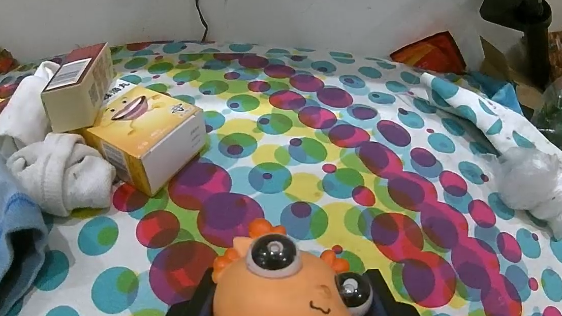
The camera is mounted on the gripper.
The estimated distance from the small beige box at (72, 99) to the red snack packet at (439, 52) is 345 mm.
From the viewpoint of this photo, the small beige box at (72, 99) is 134 mm away.
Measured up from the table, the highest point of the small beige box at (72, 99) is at 60 mm.
